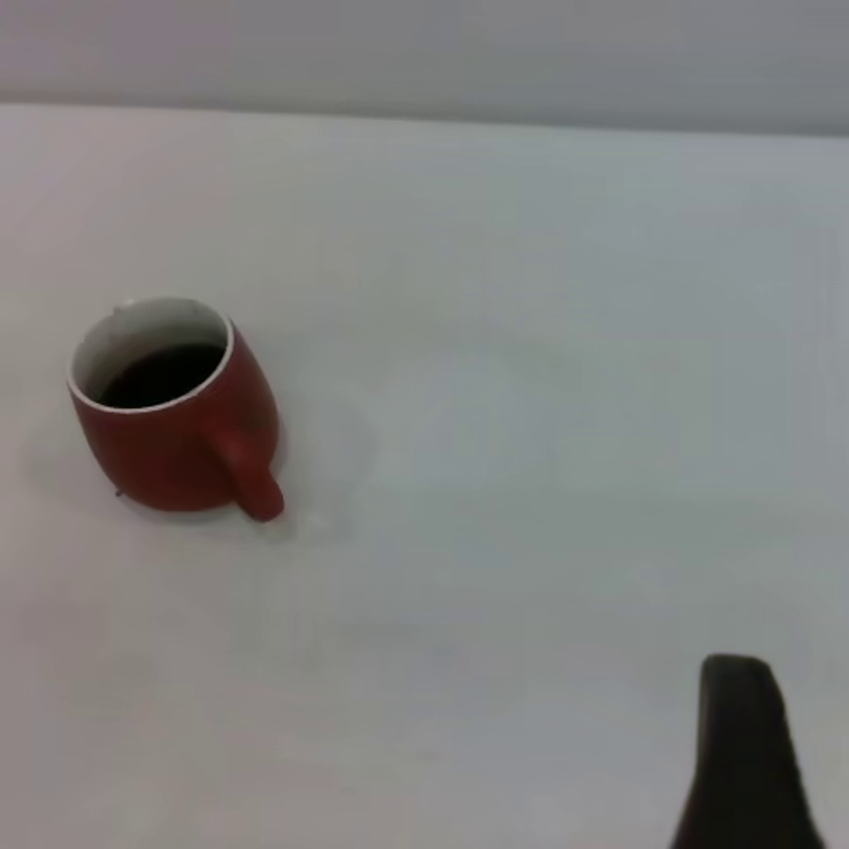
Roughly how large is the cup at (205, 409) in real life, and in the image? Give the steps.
Physical span ~ 9.8 cm
Edge pixels: (79, 418), (275, 405)
Span in pixels = sqrt((275 - 79)**2 + (418 - 405)**2) = 196 px
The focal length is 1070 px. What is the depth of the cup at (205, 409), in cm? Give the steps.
Depth = focal length * physical span / span in pixels = 1070 * 9.8 / 196 = 53.5 cm
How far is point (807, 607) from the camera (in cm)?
54.6
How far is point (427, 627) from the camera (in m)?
0.536
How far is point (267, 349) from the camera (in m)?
0.639
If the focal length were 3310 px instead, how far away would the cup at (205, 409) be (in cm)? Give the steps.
Depth = focal length * physical span / span in pixels = 3310 * 9.8 / 196 = 165.5 cm
